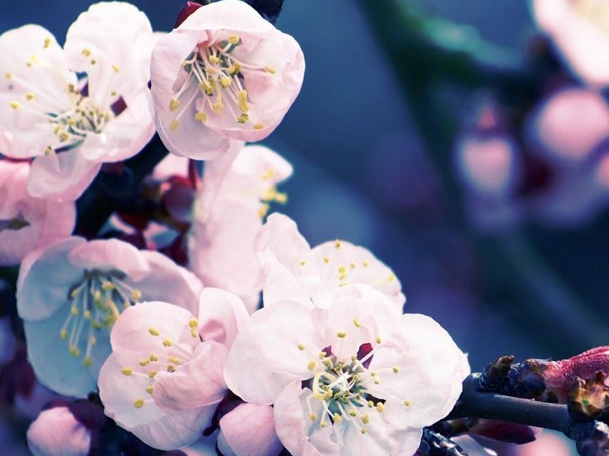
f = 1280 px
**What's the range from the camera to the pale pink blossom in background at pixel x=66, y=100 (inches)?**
6.0 inches

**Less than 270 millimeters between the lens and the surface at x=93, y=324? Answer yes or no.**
yes

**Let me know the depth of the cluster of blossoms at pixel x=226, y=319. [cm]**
14.1 centimeters

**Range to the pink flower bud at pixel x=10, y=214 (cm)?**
14.8 centimeters

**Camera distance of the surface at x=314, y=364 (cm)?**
13.8 centimeters

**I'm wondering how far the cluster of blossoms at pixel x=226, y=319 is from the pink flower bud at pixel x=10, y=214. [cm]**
3.0 centimeters

